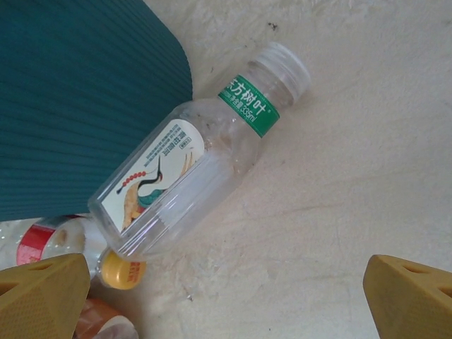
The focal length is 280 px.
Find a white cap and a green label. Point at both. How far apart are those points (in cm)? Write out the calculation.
White cap: pixel (275, 56), depth ≈ 17.0 cm
Green label: pixel (244, 98), depth ≈ 16.9 cm
Offset across the image ≈ 3.3 cm
Depth offset = 17.0 − 16.9 = 0.1 cm
Straight-line distance = √(offset across the image² + depth offset²) = √(3.3² + 0.1²) = 3.3 cm
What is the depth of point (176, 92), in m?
0.21
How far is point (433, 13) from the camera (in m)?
0.17
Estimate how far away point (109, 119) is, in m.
0.16
